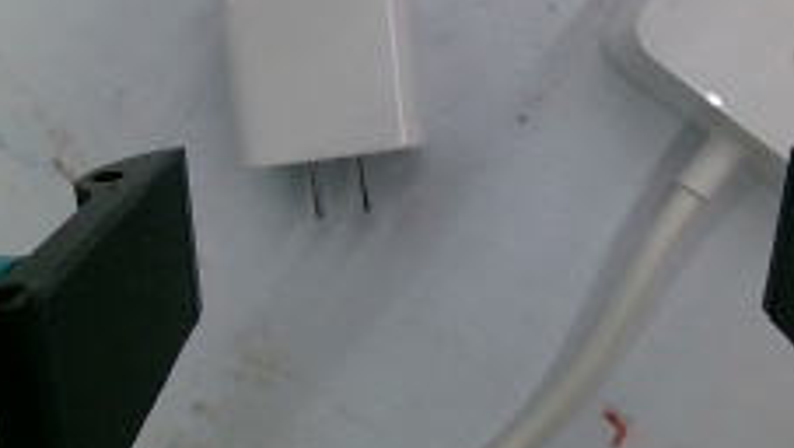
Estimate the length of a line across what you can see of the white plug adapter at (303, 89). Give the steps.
Physical span ≈ 4.4 cm
Endpoints: (237, 99), (410, 75)
Apparent span = sqrt((410 - 237)^2 + (99 - 75)^2) = 175 px
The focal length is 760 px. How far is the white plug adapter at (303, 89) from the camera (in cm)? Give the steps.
Distance from the camera = focal length * physical span / apparent span = 760 * 4.4 / 175 = 19.1 cm
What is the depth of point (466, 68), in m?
0.212
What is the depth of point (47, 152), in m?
0.212
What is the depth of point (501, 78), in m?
0.212
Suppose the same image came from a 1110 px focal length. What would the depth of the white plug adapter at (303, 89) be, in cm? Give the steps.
Distance from the camera = focal length * physical span / apparent span = 1110 * 4.4 / 175 = 27.9 cm
